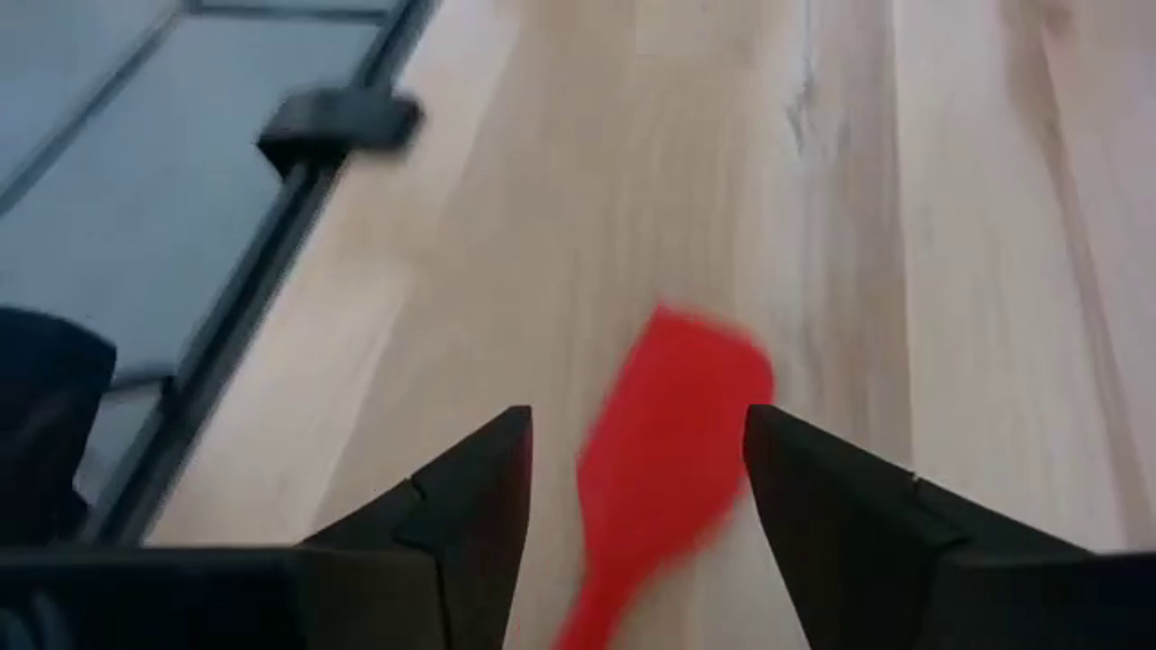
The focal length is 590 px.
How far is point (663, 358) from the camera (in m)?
0.151
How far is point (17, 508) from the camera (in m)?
0.133
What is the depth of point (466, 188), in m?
0.195
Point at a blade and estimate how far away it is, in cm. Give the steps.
Location: (678, 434)
Edges: (578, 466), (728, 512)
Size in pixels = sqrt((728 - 578)**2 + (512 - 466)**2) = 157 px
Real size ~ 3.6 cm
Distance from the camera = focal length * real size / size in pixels = 590 * 3.6 / 157 = 13.5 cm
